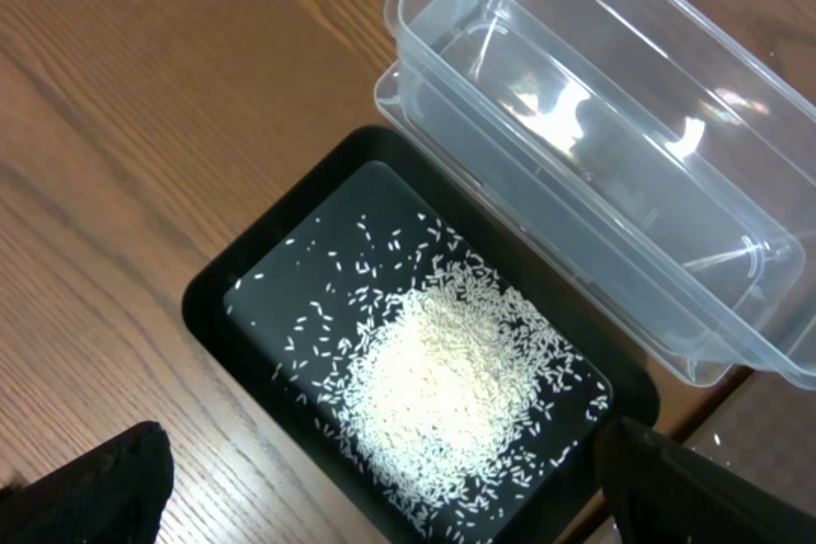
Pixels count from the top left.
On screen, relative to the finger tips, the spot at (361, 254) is higher.
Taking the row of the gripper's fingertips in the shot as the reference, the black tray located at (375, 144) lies above it.
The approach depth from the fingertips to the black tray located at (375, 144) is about 29.3 cm.
